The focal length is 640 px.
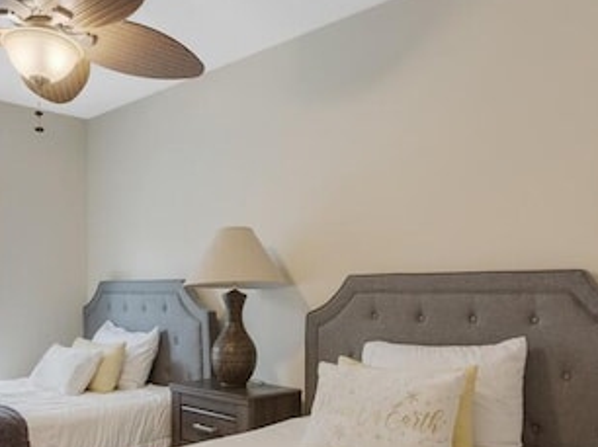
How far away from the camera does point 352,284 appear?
2.97 metres

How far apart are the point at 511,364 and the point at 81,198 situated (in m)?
3.30

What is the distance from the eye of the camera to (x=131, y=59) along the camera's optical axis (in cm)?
235

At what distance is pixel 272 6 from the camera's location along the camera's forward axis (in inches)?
119

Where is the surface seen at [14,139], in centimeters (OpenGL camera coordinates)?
(-194, 58, -418)

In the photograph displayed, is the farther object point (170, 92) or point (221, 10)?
point (170, 92)

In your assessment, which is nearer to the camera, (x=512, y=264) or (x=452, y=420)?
(x=452, y=420)

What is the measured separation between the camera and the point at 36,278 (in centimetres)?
422

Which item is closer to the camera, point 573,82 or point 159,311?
point 573,82

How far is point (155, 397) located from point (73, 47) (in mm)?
1948

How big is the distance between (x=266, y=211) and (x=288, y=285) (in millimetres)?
423

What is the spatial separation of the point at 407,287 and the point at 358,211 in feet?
1.56

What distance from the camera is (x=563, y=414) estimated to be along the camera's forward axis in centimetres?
236

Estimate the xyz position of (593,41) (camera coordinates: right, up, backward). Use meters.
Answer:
(0.99, 0.62, -2.52)

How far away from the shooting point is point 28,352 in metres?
4.13

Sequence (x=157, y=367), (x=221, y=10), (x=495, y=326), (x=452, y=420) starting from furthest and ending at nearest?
1. (x=157, y=367)
2. (x=221, y=10)
3. (x=495, y=326)
4. (x=452, y=420)

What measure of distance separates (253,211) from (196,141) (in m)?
0.66

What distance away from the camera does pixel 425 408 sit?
207cm

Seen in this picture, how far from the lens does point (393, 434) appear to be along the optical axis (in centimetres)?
206

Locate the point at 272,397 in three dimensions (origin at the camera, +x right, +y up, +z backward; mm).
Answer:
(-130, -821, -2972)

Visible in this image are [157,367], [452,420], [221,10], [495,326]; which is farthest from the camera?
[157,367]

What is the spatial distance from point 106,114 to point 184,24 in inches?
63.5

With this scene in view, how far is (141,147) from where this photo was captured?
4.21 m
